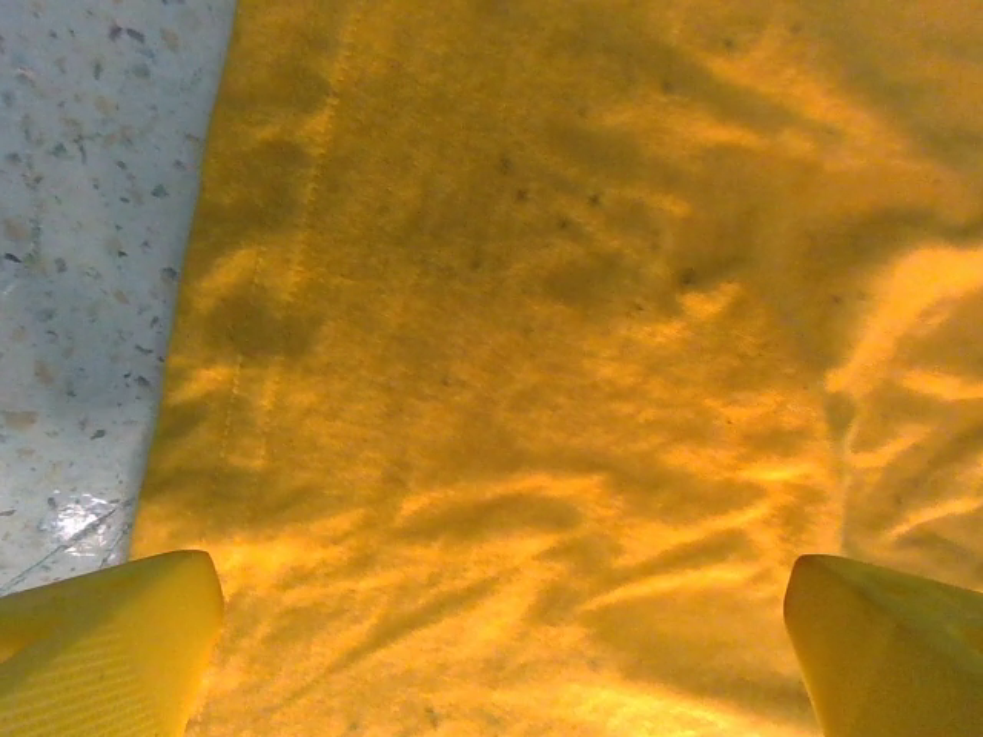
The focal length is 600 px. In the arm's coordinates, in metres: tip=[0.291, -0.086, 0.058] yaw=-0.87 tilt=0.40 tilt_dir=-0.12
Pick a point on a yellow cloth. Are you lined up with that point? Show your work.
Yellow cloth: at (555, 277)
Spot straight below the gripper: (442, 483)
Error right in the picture ≈ 0.025 m
Error up in the picture ≈ 0.045 m
Picture right, in the arm's axes = (cos(yaw), sin(yaw)) = (cos(-0.87), sin(-0.87)) = (0.645, -0.764)
Picture up, in the arm's axes = (-sin(yaw), cos(yaw)) = (0.764, 0.645)
Move = error right · picture right + error up · picture up = 0.025 · (0.645, -0.764) + 0.045 · (0.764, 0.645) = (0.051, 0.010) m
Target = tip + move = (0.291, -0.086) + (0.051, 0.010) = (0.342, -0.076) m
Length of the move = √(0.051² + 0.010²) = 0.052 m
Lined up (within 0.02 m)? 0.052 ≥ 0.02, so no
